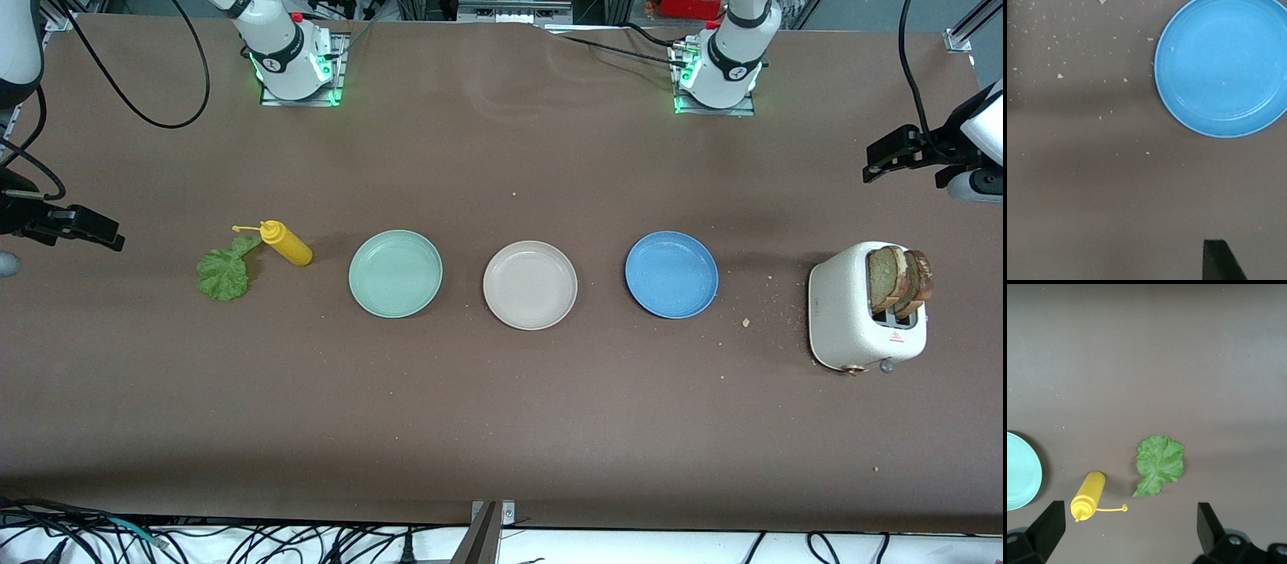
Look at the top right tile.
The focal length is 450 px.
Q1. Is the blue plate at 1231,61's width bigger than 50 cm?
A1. no

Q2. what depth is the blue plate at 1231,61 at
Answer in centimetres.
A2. Relative to the camera, the blue plate at 1231,61 sits at a depth of 59.6 cm.

